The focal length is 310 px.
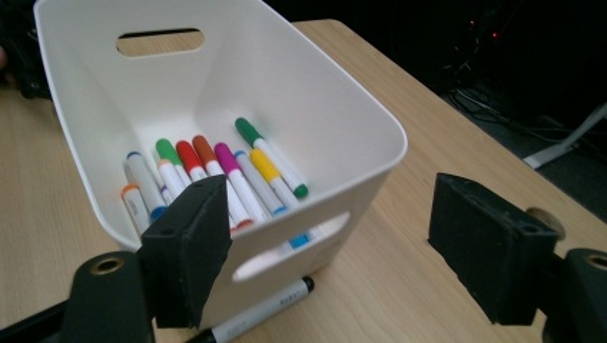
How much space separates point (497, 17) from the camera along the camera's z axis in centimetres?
175.4

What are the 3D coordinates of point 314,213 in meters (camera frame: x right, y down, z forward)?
(0.006, 0.022, 0.161)

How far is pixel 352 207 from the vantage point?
0.632 ft

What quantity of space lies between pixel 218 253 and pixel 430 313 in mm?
260

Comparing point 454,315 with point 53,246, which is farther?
point 454,315

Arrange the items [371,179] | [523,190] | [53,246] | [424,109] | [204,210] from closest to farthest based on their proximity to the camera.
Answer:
[204,210], [371,179], [53,246], [523,190], [424,109]

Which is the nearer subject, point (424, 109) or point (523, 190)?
point (523, 190)

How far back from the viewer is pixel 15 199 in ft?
0.906

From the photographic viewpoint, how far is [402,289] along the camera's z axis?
290mm

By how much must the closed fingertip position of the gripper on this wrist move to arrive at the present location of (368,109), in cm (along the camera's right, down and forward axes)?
(3.9, -5.2, 11.6)

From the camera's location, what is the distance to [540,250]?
6.4 cm

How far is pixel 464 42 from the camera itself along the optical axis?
173.3 centimetres

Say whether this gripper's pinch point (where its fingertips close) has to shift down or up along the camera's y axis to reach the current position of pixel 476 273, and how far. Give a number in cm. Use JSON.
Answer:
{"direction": "down", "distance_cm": 1.9}

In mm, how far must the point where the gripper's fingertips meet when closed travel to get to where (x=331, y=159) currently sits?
179

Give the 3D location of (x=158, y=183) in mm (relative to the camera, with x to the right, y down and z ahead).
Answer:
(-142, 12, 305)

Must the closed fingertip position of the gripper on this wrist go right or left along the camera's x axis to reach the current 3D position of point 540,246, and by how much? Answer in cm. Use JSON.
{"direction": "right", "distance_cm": 4.0}

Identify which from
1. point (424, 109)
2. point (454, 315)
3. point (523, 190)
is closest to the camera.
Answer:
point (454, 315)

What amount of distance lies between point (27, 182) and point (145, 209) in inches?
4.80

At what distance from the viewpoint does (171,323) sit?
6.9cm

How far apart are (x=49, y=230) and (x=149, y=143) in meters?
0.122

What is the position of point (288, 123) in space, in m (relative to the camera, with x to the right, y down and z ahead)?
(-0.016, -0.051, 0.335)

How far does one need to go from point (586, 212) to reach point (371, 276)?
0.337 metres

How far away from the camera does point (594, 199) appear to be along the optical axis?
1.514 metres

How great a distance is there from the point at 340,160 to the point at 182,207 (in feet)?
0.705

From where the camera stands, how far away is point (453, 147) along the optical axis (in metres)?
0.449

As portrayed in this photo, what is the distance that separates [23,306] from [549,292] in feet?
1.014

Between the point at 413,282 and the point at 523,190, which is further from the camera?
the point at 523,190
